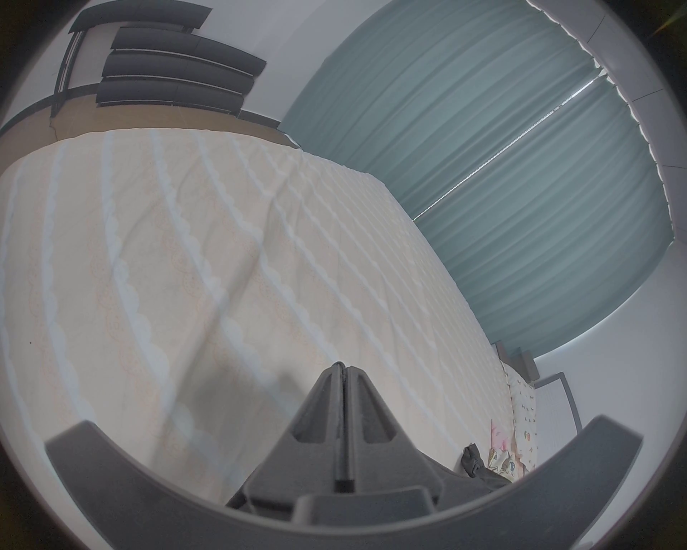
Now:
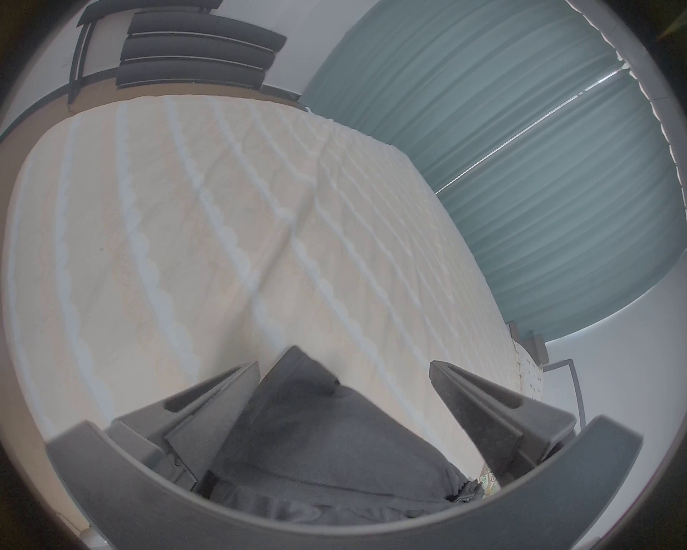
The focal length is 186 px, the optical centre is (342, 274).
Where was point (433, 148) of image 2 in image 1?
[410, 173]
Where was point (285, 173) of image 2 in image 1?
[226, 224]
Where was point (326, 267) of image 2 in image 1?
[269, 350]
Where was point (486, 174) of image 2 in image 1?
[465, 196]
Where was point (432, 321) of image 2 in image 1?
[412, 380]
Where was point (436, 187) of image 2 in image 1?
[415, 212]
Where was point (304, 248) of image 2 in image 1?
[239, 329]
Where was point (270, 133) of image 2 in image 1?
[217, 172]
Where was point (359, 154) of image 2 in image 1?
[329, 186]
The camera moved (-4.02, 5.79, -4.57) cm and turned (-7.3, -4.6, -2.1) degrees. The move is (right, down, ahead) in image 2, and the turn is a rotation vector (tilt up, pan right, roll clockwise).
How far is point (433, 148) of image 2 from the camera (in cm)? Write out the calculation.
Match in image 1: (410, 173)
Lens distortion: too large to triangulate
Depth by eye ≈ 116.1 cm
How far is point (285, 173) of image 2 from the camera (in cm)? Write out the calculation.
Match in image 1: (226, 224)
Lens distortion: too large to triangulate
Depth by eye ≈ 25.2 cm
